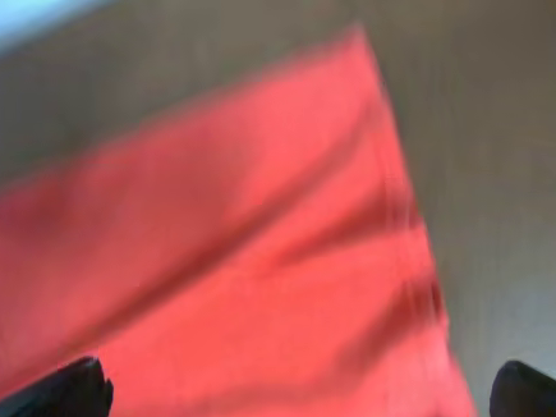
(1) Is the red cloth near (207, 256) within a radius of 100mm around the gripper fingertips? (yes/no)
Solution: no
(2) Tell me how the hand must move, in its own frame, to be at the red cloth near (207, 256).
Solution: left 65mm, down 66mm, forward 182mm
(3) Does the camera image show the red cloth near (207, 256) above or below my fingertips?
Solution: above
